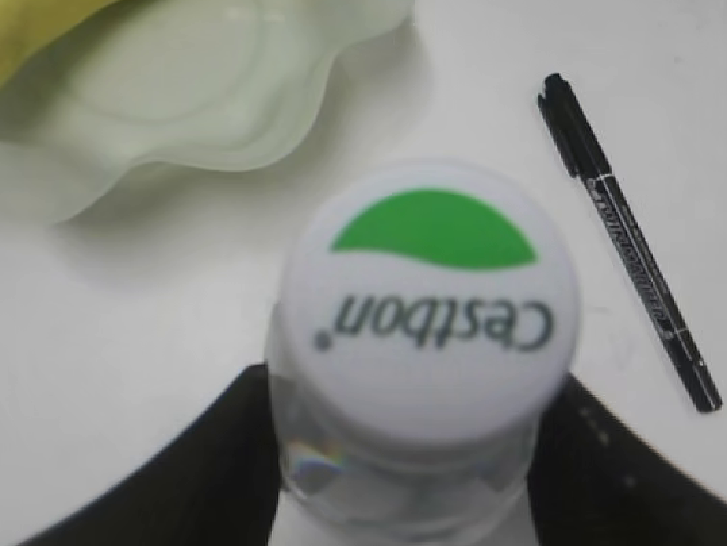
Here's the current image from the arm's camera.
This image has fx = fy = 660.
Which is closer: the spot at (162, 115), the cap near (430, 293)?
cap near (430, 293)
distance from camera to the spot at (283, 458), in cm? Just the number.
11.3
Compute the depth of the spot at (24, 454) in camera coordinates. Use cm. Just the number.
22.9
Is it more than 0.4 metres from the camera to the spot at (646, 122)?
No.
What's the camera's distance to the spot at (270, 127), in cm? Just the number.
23.8
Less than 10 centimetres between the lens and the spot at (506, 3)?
No.
